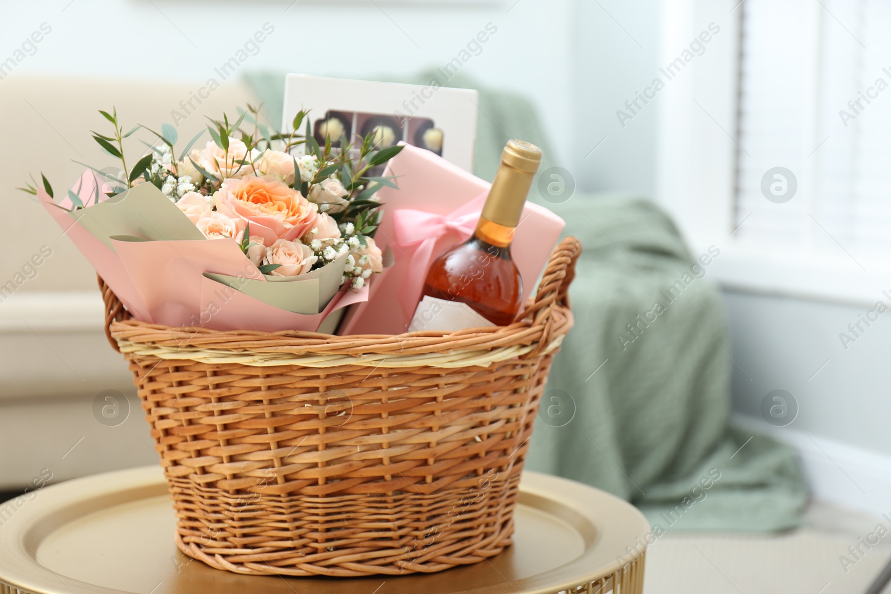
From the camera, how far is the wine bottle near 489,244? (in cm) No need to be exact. About 109 cm.
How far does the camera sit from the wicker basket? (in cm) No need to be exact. About 100 cm from the camera.
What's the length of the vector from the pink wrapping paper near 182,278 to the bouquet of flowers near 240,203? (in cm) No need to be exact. approx 8 cm
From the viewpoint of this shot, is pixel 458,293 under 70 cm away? No.
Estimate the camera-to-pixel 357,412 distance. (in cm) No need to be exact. I'd say 100 cm.
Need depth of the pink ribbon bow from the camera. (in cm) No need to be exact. It's about 113 cm away.
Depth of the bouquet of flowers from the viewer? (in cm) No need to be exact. Somewhere near 102 cm.
